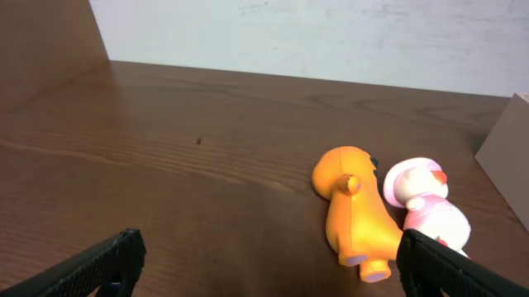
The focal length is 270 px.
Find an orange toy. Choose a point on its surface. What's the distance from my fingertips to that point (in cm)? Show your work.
Where the fingertips would meet: pixel (264, 243), depth ~ 9.5 cm
Orange toy: pixel (364, 233), depth ~ 22.2 cm
Forward = object depth - fingertip depth = 22.2 - 9.5 = 12.7 cm
Right of the fingertips ~ 8.2 cm
Down from the fingertips ~ 3.7 cm
Straight-line distance = sqrt(forward**2 + right**2 + down**2) = sqrt(12.7**2 + 8.2**2 + 3.7**2) = 15.6 cm
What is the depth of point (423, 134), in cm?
42.9
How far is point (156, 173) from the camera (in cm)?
34.8
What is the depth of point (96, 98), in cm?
51.3
